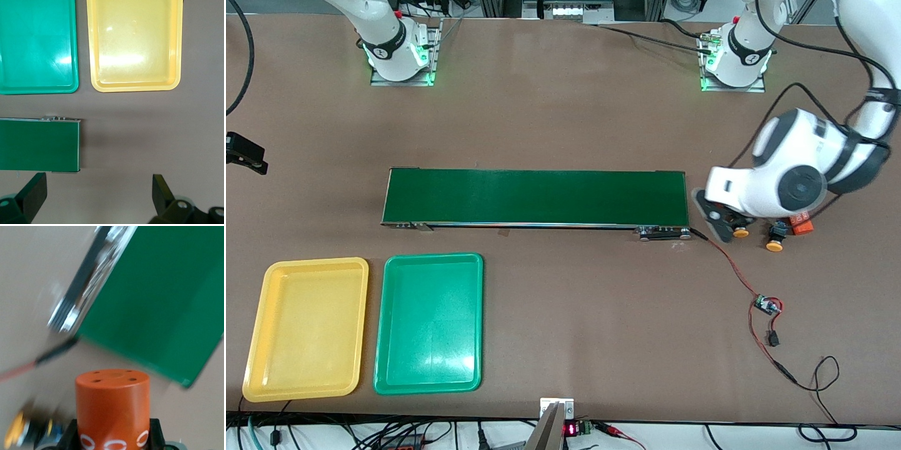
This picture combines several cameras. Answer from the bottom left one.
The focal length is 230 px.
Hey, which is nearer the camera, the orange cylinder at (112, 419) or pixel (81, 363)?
the orange cylinder at (112, 419)
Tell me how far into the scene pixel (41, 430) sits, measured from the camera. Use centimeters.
29.9 centimeters
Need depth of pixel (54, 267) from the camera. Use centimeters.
26.9 centimeters
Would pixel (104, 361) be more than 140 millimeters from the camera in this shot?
yes
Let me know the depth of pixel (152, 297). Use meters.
0.229 meters
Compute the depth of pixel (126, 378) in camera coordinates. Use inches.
5.1 inches
